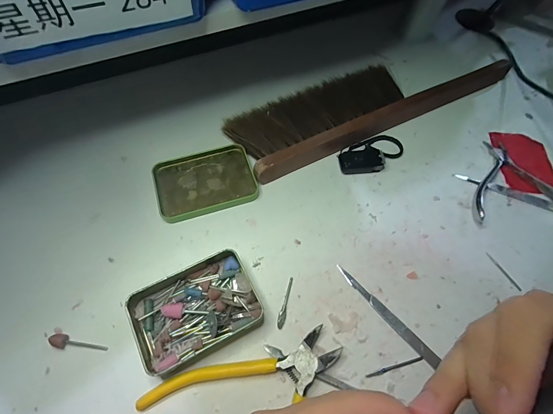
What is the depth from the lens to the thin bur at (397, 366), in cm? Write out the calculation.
Opposite edges: (365, 377), (422, 357)
Real size across the view ~ 4.8 cm
Apparent size = sqrt((422 - 365)**2 + (377 - 357)**2) = 60 px
Focal length ~ 310 px
Depth = focal length * real size / apparent size = 310 * 4.8 / 60 = 24.8 cm
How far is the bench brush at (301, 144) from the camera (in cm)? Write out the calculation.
Opposite edges: (254, 164), (509, 62)
Real size across the view ~ 33.0 cm
Apparent size = sqrt((509 - 254)**2 + (164 - 62)**2) = 275 px
Depth = focal length * real size / apparent size = 310 * 33.0 / 275 = 37.2 cm
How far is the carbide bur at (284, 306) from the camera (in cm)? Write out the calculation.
Opposite edges: (290, 277), (279, 329)
Real size across the view ~ 4.6 cm
Apparent size = sqrt((290 - 279)**2 + (329 - 277)**2) = 53 px
Depth = focal length * real size / apparent size = 310 * 4.6 / 53 = 26.9 cm
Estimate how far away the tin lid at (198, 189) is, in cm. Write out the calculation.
Opposite edges: (156, 195), (253, 171)
Real size across the view ~ 10.3 cm
Apparent size = sqrt((253 - 156)**2 + (195 - 171)**2) = 100 px
Depth = focal length * real size / apparent size = 310 * 10.3 / 100 = 31.9 cm
